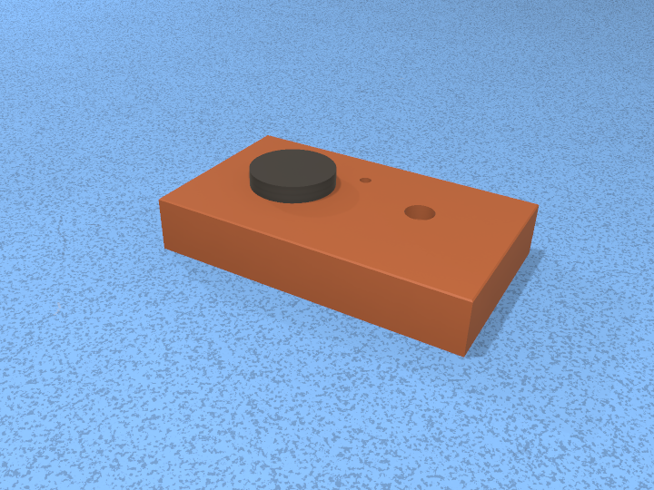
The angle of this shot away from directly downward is 58°.
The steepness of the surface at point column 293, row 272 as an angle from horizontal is 90°.
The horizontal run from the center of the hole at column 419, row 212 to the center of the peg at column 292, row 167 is 5.0 cm.
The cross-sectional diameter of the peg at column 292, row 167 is 3.2 cm.
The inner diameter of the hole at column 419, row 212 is 1.1 cm.
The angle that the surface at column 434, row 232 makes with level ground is 0°.
